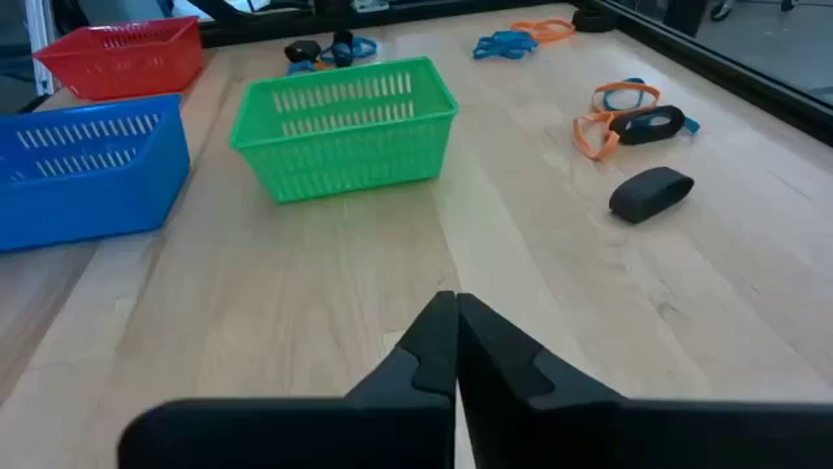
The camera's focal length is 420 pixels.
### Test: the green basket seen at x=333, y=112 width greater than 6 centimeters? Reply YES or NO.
YES.

